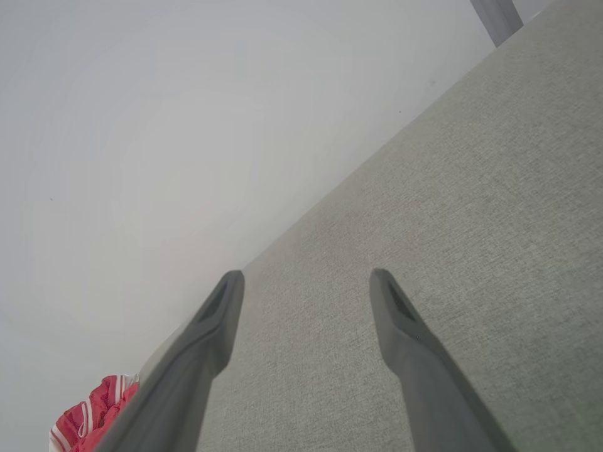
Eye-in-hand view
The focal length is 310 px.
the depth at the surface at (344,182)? 40 centimetres
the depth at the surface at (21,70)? 49 centimetres
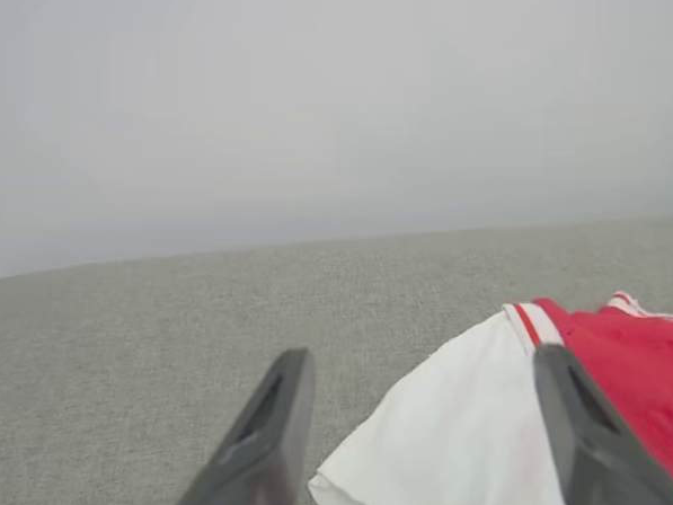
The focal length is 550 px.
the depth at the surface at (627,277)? 34 centimetres
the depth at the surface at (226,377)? 31 centimetres
